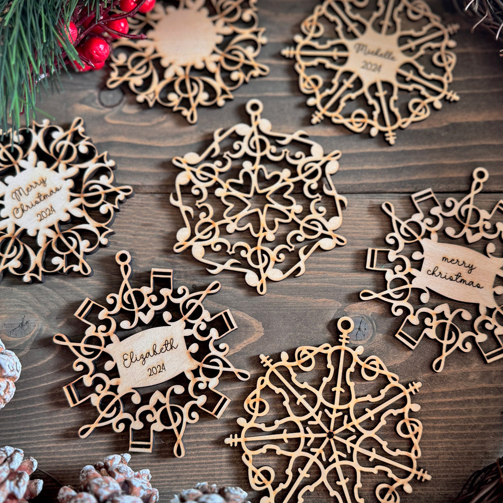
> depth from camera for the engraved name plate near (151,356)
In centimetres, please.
29.4 centimetres
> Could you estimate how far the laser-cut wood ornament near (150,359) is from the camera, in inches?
11.6 inches
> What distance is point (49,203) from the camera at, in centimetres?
31.5 centimetres
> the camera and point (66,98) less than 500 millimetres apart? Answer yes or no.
yes
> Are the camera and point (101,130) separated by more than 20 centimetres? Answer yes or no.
yes
